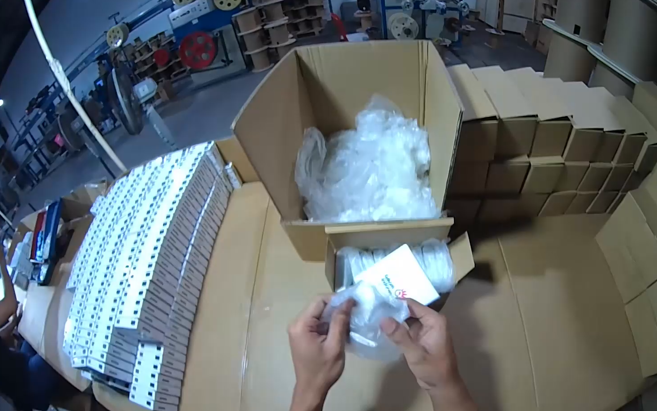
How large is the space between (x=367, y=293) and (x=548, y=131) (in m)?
0.500

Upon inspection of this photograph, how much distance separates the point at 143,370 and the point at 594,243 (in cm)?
116.5

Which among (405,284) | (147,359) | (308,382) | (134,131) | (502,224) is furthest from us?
(134,131)

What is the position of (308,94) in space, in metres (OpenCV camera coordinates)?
(-0.052, -0.267, 0.624)

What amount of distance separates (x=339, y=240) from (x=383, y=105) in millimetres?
340

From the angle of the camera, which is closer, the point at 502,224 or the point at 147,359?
the point at 147,359

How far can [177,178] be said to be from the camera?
672mm

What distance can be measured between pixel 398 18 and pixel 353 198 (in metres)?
3.764

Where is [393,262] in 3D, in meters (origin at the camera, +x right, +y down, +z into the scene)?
(0.086, 0.076, 0.353)

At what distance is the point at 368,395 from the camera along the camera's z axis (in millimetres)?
417

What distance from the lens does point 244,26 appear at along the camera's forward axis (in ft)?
12.415

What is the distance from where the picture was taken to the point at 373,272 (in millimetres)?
361

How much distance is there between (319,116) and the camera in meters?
0.678

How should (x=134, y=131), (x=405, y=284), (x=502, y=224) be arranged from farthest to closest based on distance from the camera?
(x=134, y=131) → (x=502, y=224) → (x=405, y=284)

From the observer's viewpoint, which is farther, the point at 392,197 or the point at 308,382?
the point at 392,197

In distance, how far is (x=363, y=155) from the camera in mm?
617

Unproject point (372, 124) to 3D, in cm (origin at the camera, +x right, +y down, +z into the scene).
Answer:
(10.3, -19.4, 63.3)

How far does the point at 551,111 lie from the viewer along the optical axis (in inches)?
15.49

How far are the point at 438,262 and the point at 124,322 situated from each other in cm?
64.3

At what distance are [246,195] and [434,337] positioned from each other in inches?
27.43

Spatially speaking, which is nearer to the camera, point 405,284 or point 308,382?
point 308,382

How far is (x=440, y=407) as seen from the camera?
0.252 metres

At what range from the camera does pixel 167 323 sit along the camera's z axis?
500 millimetres
